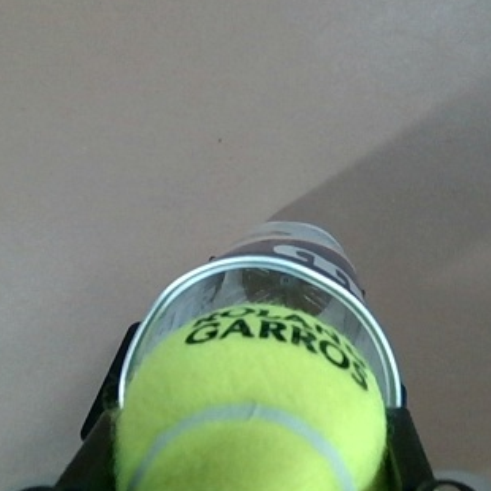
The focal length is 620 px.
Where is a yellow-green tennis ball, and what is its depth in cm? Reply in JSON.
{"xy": [249, 444], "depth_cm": 11.8}
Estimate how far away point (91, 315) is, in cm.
37.5
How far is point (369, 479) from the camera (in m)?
0.125
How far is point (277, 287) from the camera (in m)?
0.179
